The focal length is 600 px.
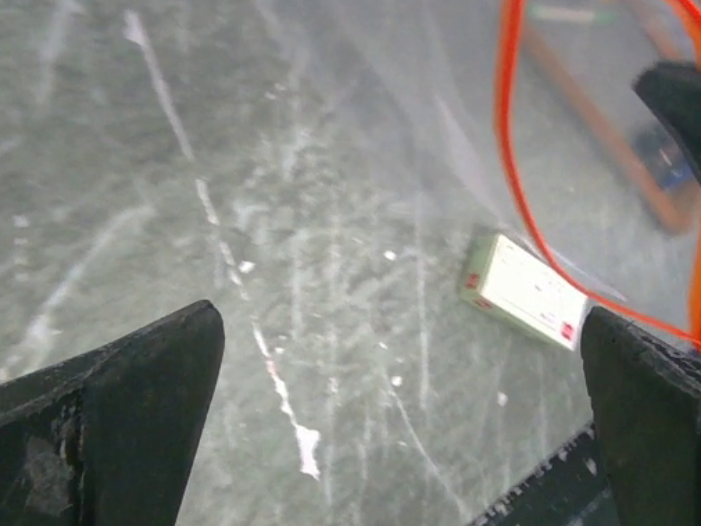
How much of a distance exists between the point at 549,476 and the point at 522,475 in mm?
31

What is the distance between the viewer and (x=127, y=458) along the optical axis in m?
0.108

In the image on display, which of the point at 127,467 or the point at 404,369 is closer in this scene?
the point at 127,467

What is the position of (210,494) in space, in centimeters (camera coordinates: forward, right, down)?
(38.6, -8.5, 14.3)

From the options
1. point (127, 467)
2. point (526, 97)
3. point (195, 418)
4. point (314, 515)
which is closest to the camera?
point (127, 467)

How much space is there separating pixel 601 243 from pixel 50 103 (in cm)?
48.2

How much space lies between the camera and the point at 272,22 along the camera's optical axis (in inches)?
17.07

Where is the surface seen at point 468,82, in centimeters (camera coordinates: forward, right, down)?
(51.6, 10.5, -16.0)

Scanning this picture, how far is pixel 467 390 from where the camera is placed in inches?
19.05

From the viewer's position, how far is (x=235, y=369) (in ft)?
1.311

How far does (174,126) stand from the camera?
1.296 ft

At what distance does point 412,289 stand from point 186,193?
0.596ft

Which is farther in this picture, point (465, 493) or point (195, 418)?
point (465, 493)

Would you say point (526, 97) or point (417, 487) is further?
point (526, 97)

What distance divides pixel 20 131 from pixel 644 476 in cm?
36.5

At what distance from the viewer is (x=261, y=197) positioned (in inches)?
16.47

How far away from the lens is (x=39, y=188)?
358 mm

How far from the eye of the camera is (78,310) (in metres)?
0.361

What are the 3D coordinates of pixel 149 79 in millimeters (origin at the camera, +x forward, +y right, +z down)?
(390, -125, -116)

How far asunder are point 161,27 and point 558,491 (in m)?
0.483

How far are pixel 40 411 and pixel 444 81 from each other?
0.469m

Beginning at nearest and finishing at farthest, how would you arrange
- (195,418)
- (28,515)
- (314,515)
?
(28,515), (195,418), (314,515)

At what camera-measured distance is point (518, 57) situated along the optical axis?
21.51 inches
